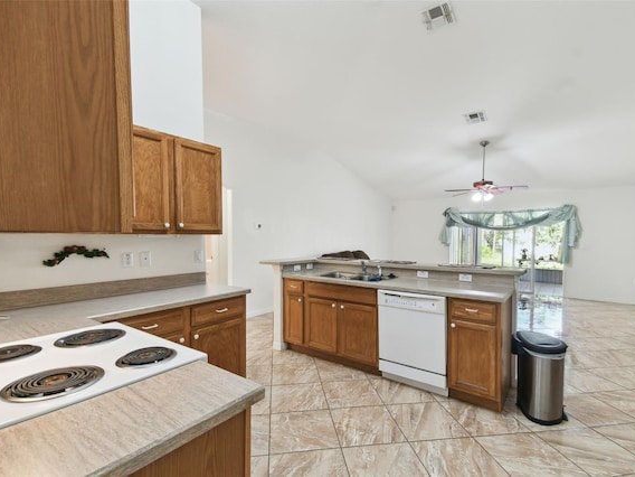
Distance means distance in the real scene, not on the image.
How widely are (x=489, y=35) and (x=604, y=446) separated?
11.3ft

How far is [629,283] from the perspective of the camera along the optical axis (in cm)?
585

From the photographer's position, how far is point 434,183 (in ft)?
23.6

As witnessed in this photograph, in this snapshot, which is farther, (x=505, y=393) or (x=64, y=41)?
(x=505, y=393)

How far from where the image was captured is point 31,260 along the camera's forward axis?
2070 mm

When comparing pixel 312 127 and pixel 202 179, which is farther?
pixel 312 127

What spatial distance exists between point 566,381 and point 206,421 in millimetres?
3387

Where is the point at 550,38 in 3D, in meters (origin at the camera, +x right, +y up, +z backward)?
(2.21, 1.89, -2.94)

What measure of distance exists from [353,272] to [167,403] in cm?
296

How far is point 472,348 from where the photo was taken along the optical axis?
242 centimetres

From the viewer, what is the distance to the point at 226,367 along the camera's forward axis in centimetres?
251

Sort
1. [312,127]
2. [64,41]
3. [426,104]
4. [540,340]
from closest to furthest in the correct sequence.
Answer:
[64,41], [540,340], [426,104], [312,127]

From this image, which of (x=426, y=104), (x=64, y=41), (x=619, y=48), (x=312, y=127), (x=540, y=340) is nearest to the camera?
(x=64, y=41)

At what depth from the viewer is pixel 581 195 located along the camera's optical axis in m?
6.30

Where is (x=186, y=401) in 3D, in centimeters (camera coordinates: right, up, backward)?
(-36, -45, -88)

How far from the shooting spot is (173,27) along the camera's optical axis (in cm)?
269

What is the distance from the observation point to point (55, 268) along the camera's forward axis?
216 centimetres

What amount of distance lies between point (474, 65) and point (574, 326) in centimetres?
392

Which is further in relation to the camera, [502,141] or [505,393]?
[502,141]

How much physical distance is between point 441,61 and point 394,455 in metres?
3.67

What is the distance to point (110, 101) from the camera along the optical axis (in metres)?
0.58

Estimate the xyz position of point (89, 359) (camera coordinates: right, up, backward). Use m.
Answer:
(-0.81, -0.43, -1.16)

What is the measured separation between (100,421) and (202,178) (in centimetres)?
218
